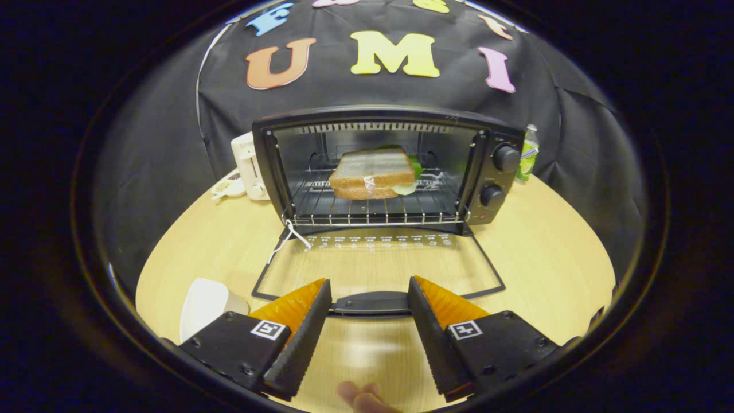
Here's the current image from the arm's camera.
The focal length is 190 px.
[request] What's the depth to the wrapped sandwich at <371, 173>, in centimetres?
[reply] Roughly 21.3 centimetres
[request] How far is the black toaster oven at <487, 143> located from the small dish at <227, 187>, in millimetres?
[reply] Roughly 566 millimetres
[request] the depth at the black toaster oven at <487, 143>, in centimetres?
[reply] Roughly 17.2 centimetres
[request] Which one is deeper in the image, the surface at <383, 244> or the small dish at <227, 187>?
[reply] The small dish at <227, 187>
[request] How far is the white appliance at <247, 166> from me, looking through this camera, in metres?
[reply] Roughly 0.281 metres
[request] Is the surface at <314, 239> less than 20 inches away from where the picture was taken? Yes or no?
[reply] Yes
